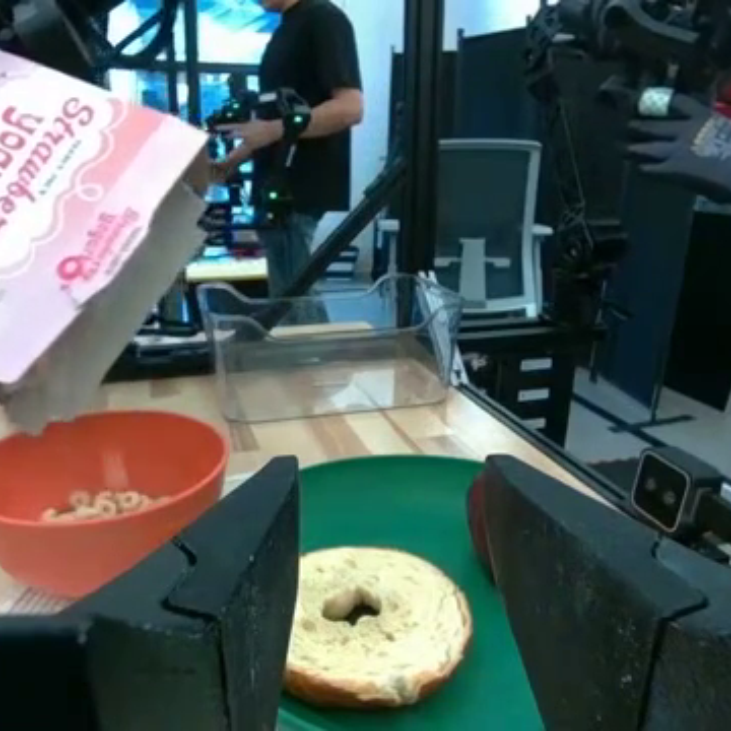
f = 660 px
Q1. Along the gripper's axis, how far is the bowl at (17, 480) ahead of the jaws, in millimeters?
A1. About 261 mm.

Q2. Is the bagel beyond where the jaws end up after a 90 mm advance along their pointing direction?
A2. Yep.

Q3. By how much should the gripper move forward to bring its tips level with the green plate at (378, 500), in millimeters?
A3. About 296 mm.

Q4. does the gripper need to shift right to line up with the bowl
A4. Nope.

Q5. Relative to the claw's center line in the wrist camera, how far up or down is the green plate, in millimeters?
A5. 180 mm down.

